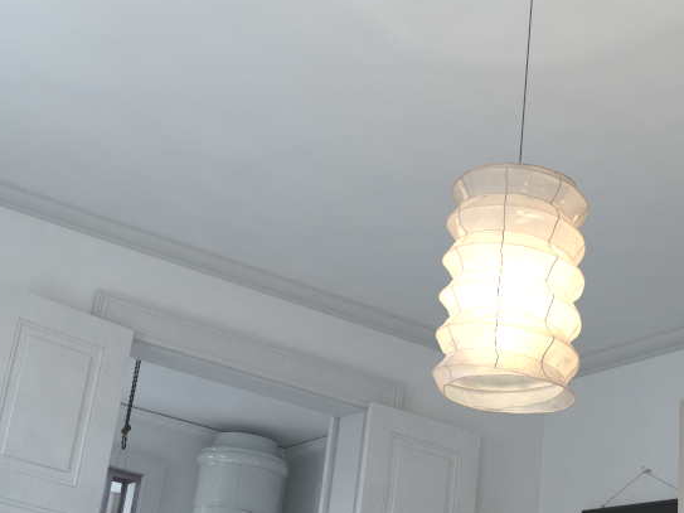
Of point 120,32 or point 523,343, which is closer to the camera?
point 523,343

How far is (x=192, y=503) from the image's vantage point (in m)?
8.15

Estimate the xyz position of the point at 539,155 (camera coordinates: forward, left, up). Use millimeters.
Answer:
(4067, -697, 354)

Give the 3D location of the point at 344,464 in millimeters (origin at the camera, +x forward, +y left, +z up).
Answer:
(5537, -13, -1035)

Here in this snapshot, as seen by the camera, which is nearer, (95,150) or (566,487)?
(95,150)

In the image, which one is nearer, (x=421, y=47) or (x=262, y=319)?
(x=421, y=47)

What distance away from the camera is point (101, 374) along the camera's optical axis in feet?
15.6

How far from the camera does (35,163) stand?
4558 millimetres

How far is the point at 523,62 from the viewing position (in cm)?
355

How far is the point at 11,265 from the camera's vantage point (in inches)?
188

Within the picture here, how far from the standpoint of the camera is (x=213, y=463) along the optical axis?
790 centimetres

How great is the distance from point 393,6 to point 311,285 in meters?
2.28

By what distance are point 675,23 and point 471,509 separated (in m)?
3.02

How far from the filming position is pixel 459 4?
3319 mm

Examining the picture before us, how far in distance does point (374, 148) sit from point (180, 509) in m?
4.72

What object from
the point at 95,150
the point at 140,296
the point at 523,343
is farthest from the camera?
the point at 140,296

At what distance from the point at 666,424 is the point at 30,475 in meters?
2.95

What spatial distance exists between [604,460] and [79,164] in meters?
2.98

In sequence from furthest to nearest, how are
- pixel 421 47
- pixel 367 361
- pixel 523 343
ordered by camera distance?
pixel 367 361 > pixel 421 47 > pixel 523 343

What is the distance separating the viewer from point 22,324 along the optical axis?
4566mm

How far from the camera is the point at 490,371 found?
8.19 feet

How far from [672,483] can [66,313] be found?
2.86m

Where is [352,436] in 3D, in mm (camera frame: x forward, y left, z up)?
(5557, -50, -898)
